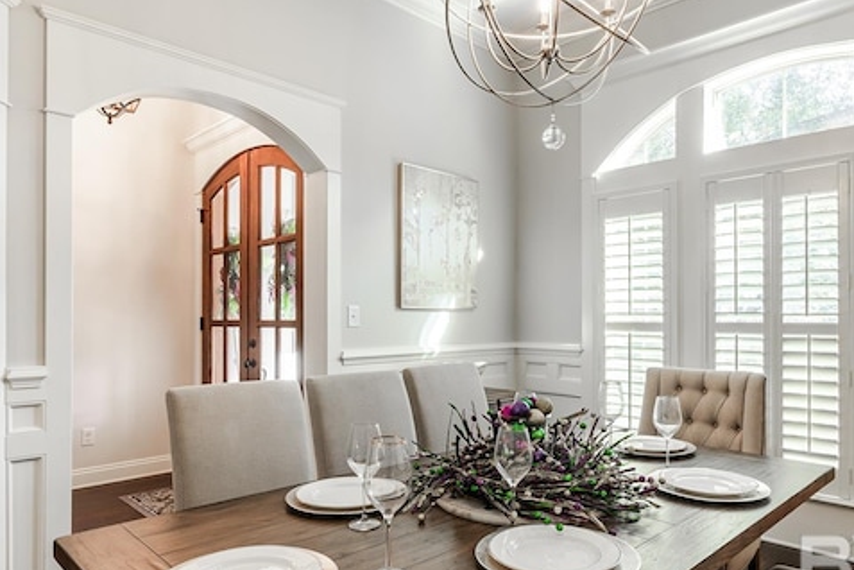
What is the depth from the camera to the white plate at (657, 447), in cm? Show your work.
Edge pixels: (618, 445), (696, 449)
True span across the view ≈ 26.9 cm
Apparent span = √((696 - 618)² + (449 - 445)²) = 78 px
Focal length ≈ 600 px
Depth = focal length · true span / apparent span = 600 · 26.9 / 78 = 206.9 cm
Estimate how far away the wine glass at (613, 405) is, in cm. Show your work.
Edge pixels: (608, 380), (611, 431)
True span across the view ≈ 16.2 cm
Apparent span = √((611 - 608)² + (431 - 380)²) = 51 px
Depth = focal length · true span / apparent span = 600 · 16.2 / 51 = 190.6 cm
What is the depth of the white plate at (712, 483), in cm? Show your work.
Edge pixels: (651, 475), (772, 490)
True span across the view ≈ 32.6 cm
Apparent span = √((772 - 651)² + (490 - 475)²) = 122 px
Depth = focal length · true span / apparent span = 600 · 32.6 / 122 = 160.3 cm
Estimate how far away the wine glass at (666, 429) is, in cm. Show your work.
Edge pixels: (667, 395), (667, 464)
True span across the view ≈ 19.9 cm
Apparent span = 464 - 395 = 69 px
Depth = focal length · true span / apparent span = 600 · 19.9 / 69 = 173.0 cm
